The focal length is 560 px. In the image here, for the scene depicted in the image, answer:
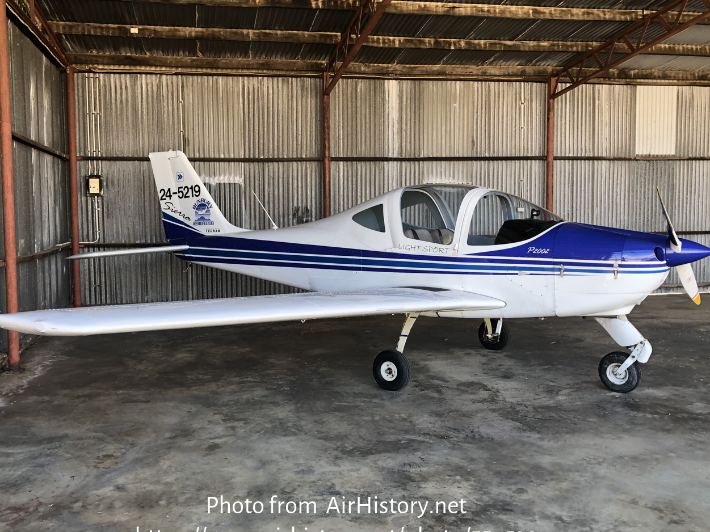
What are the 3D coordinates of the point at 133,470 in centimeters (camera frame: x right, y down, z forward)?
(-159, 146, 393)

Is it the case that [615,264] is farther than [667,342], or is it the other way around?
[667,342]

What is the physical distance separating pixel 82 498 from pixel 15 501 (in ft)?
1.34

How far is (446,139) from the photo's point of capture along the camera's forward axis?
41.1ft

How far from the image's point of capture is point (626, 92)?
13348 millimetres

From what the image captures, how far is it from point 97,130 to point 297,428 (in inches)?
352

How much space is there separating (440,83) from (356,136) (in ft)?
7.32

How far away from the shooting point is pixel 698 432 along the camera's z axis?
15.7 feet

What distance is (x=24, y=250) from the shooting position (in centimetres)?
781

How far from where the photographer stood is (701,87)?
13.7 meters

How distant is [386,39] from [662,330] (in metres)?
7.06

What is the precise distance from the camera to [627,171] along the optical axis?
13.4 m

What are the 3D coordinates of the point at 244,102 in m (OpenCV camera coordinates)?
(-2.30, -3.41, 11.64)

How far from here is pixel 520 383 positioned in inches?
246

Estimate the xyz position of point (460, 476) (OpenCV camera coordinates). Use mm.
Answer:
(732, 1466, 3899)

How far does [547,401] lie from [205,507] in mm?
3592

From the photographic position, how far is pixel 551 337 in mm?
8759

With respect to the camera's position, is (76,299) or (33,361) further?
(76,299)

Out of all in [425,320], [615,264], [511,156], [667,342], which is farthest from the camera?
[511,156]

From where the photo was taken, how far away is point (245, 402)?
5529mm

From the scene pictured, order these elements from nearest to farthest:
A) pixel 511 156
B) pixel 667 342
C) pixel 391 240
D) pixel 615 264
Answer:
pixel 615 264 < pixel 391 240 < pixel 667 342 < pixel 511 156

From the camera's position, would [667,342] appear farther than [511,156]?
No

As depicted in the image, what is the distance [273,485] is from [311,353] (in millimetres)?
4023
